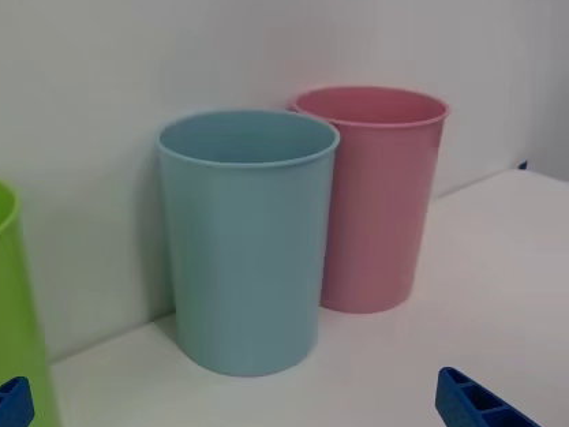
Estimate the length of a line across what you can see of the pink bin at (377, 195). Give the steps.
Actual size ≈ 27.0 cm
Opposite edges: (367, 86), (367, 313)
Size in pixels = 313 - 86 = 227 px
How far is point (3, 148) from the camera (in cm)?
44.6
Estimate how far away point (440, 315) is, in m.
0.614
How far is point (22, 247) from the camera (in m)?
0.370
